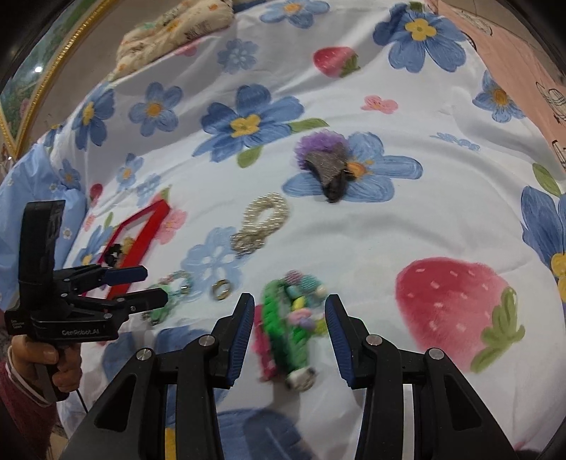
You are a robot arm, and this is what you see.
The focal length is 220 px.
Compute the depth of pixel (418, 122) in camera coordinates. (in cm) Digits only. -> 30.8
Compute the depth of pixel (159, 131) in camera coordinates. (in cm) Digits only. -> 48.9
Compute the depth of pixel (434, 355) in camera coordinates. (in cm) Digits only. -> 6.2
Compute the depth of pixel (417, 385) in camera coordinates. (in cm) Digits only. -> 6.0
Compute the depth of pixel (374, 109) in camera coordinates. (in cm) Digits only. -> 36.4
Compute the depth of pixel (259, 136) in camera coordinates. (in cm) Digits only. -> 41.9
